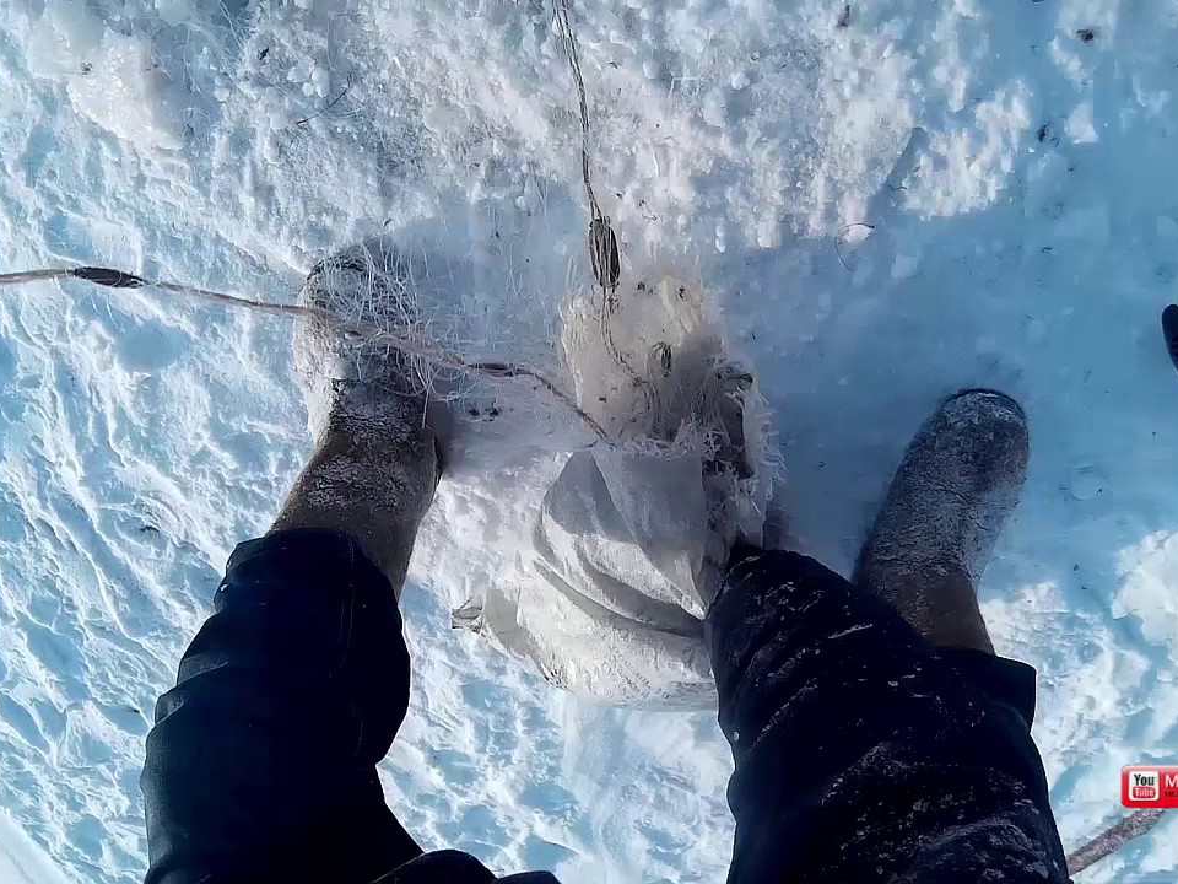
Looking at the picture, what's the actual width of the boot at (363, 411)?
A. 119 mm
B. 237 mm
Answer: A
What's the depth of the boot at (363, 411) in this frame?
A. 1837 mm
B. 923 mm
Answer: B
